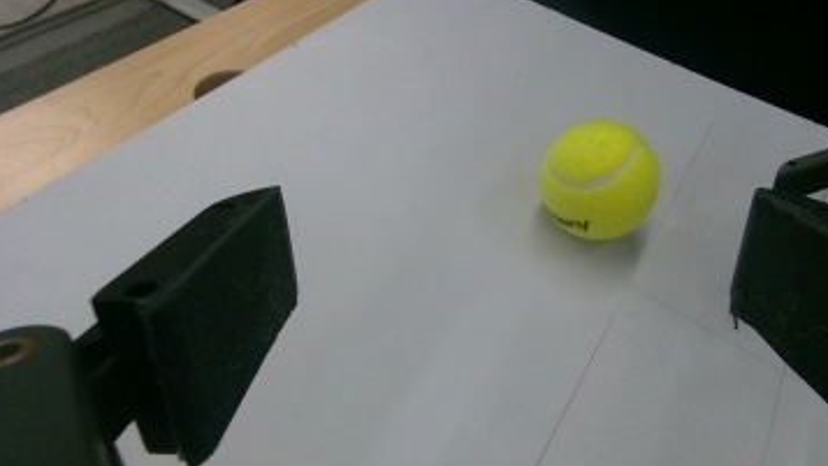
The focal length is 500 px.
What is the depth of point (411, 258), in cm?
27.7
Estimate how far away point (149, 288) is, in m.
0.064
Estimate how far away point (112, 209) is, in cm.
26.6
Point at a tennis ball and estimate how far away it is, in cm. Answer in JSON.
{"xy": [599, 170], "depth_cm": 25.7}
